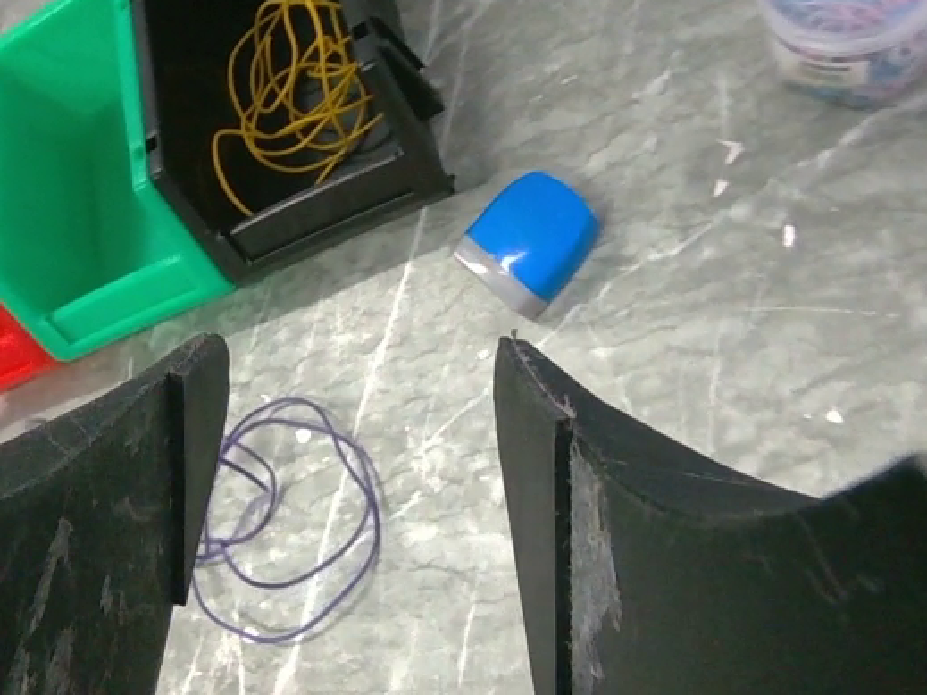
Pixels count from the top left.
Suppose a robot drags the green bin at [93, 265] a little to the right. Relative to the image, is that toward the centre or away from the centre? Answer in JSON.

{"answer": "toward the centre"}

Is the blue eraser at [524, 247] inside a full-height crop that spans from the image's left edge to the gripper? Answer in JSON.

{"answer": "no"}

